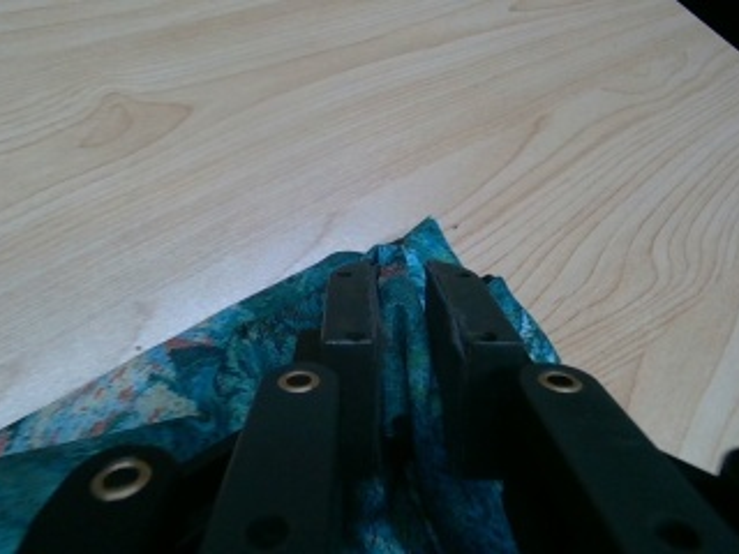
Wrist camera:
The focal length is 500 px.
| the point at x=287, y=425 depth from viewpoint (centimetres) | 6.1 |
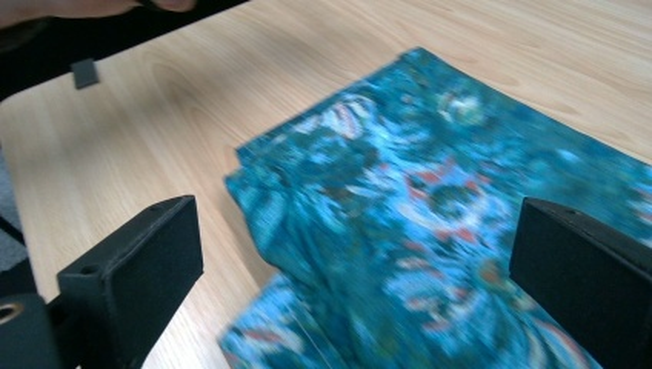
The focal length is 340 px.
| the point at x=183, y=151 depth from viewpoint (centimetres) | 25.2 |
